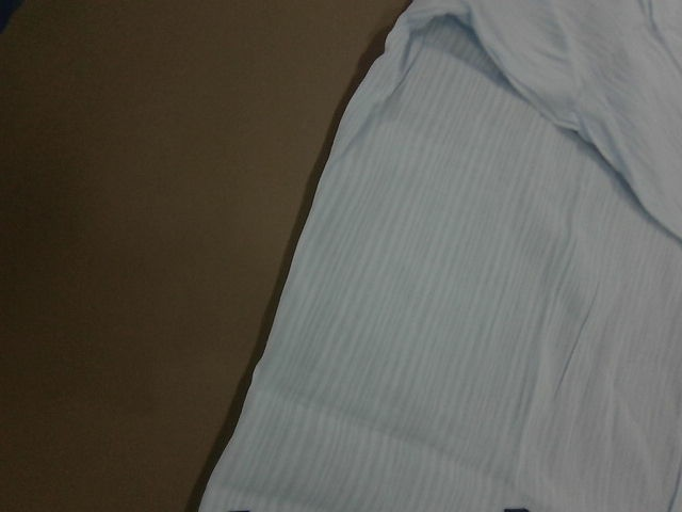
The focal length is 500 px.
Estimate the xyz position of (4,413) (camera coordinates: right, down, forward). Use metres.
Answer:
(-0.132, 0.061, 0.193)

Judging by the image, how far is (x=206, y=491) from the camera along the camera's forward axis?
0.695 ft

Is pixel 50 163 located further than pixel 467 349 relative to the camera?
No

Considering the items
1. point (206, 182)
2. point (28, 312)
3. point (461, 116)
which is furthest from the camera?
point (461, 116)

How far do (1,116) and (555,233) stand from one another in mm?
288

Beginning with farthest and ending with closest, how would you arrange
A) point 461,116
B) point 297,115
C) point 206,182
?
point 461,116 > point 297,115 > point 206,182

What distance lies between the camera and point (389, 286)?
10.00 inches

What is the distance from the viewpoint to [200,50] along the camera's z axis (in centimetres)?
24.2

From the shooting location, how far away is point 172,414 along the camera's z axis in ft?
0.701

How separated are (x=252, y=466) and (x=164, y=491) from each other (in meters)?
0.037

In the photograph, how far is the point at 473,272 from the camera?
10.68 inches

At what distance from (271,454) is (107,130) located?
16.2 cm

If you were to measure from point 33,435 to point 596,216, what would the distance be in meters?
0.318

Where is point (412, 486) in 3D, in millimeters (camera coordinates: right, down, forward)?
(35, 110, 240)

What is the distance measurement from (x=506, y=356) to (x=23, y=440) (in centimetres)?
22.8

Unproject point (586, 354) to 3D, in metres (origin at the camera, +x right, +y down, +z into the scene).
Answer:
(0.142, 0.056, 0.287)

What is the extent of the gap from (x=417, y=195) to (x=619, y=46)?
19.9cm

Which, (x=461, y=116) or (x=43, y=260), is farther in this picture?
(x=461, y=116)

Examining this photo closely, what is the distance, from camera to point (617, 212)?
0.315 metres

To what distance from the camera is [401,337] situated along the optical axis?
9.89 inches

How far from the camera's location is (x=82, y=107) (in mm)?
219

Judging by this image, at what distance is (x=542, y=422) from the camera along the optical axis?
0.271 metres
